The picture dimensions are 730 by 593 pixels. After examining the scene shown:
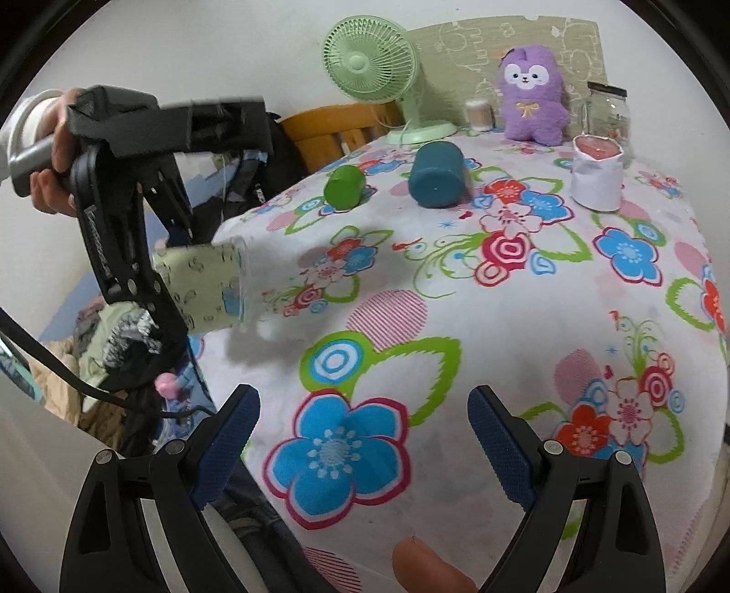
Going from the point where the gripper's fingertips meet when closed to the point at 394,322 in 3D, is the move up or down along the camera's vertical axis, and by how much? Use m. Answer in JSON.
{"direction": "up", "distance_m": 0.028}

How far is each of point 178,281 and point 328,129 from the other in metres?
0.932

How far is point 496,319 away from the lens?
0.175m

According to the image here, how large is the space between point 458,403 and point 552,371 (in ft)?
0.202

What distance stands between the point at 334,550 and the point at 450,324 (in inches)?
6.25

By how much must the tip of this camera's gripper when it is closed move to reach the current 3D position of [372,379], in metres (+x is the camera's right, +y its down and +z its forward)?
(0.005, 0.007, 0.046)

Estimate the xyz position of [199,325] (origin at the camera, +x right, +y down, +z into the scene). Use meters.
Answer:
(-0.116, 0.010, 0.174)

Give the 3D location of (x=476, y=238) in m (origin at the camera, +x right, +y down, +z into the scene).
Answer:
(0.104, -0.067, 0.239)

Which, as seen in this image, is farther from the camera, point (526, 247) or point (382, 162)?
point (382, 162)

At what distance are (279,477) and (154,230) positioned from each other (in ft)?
4.665

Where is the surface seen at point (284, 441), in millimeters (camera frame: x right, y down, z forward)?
(-50, 84, 162)

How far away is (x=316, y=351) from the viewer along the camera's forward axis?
207 mm

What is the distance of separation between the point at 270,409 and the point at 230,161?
1481mm

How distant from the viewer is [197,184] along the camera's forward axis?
1.163 metres

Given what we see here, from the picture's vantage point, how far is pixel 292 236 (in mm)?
362

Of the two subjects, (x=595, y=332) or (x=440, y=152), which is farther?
(x=440, y=152)

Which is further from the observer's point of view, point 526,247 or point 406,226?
point 406,226

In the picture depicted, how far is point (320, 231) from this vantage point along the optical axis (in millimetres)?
345

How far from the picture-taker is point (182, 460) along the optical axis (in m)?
0.060

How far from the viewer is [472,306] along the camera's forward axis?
0.622ft

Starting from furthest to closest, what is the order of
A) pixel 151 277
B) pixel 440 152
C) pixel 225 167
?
pixel 225 167
pixel 440 152
pixel 151 277

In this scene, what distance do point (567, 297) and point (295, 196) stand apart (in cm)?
47.1

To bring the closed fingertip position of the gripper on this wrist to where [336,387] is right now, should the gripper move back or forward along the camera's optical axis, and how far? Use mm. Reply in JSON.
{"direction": "forward", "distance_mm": 51}

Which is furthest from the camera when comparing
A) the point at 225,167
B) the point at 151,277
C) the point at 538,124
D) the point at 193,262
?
the point at 225,167

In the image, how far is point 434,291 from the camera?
212 mm

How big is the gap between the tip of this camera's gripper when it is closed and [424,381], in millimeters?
50

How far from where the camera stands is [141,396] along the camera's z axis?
0.632 meters
